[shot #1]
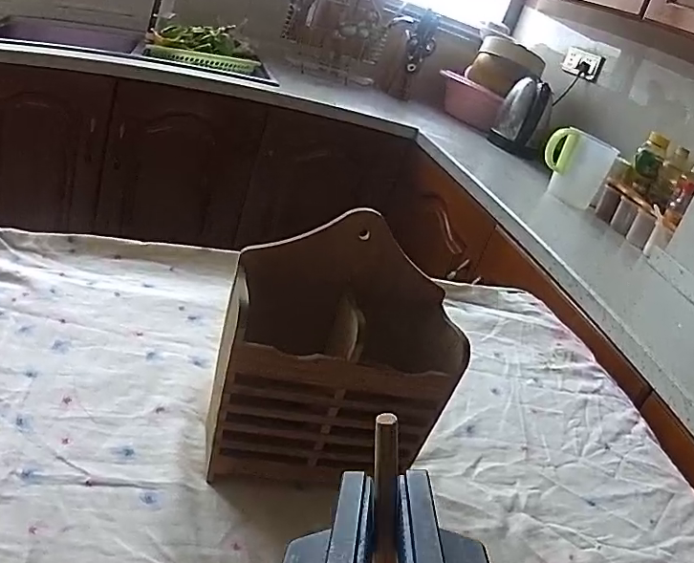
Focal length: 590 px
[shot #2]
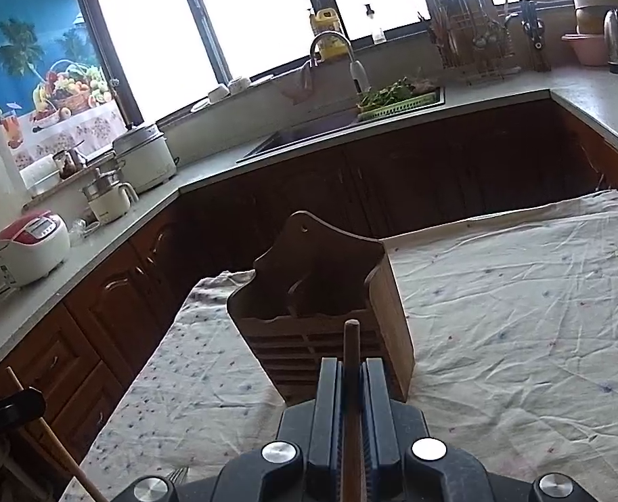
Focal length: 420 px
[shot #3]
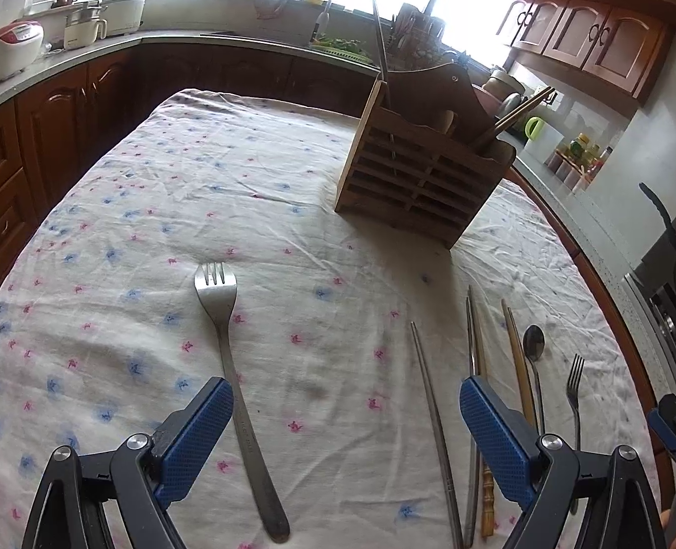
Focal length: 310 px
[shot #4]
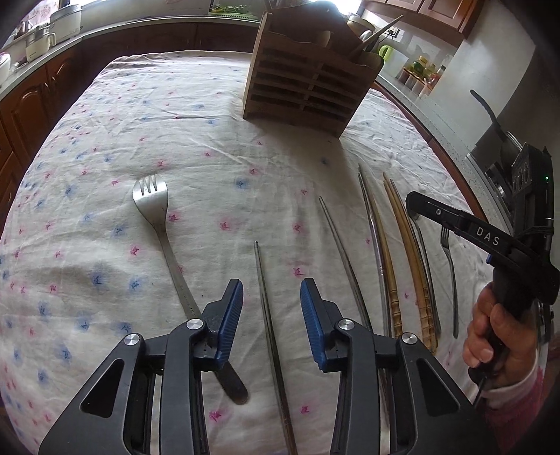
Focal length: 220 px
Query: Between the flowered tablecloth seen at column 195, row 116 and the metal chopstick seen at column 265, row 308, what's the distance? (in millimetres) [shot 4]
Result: ~222 millimeters.
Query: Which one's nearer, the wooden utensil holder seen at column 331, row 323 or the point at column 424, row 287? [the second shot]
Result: The wooden utensil holder seen at column 331, row 323.
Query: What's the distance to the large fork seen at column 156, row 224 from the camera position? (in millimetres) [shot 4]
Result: ~139 millimeters.
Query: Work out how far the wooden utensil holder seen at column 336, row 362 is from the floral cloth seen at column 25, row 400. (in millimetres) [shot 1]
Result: ~233 millimeters.
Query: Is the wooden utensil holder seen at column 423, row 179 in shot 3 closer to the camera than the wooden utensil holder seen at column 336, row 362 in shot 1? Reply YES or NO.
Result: YES.
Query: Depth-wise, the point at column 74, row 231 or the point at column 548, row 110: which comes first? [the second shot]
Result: The point at column 548, row 110.
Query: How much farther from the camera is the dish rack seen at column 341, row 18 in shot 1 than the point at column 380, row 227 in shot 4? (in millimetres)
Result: 1374 millimeters.
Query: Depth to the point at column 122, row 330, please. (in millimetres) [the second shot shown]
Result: ~1281 millimeters.
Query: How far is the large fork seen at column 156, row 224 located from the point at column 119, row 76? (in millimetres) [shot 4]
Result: ~369 millimeters.
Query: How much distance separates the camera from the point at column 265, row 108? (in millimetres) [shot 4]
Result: ~235 millimeters.
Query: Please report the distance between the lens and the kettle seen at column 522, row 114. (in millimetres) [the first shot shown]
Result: ~1520 millimeters.
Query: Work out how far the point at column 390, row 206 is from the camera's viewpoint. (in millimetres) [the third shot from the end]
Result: ~1439 millimeters.
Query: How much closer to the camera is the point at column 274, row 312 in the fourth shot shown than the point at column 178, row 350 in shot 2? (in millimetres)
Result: 485 millimeters.
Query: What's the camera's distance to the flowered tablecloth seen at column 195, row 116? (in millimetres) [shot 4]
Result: ~221 millimeters.
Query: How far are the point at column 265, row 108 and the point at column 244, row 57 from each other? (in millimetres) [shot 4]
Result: ~286 millimeters.
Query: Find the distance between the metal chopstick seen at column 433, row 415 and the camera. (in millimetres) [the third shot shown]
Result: ~184 millimeters.
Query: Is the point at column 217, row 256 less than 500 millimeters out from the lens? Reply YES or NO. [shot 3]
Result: YES.
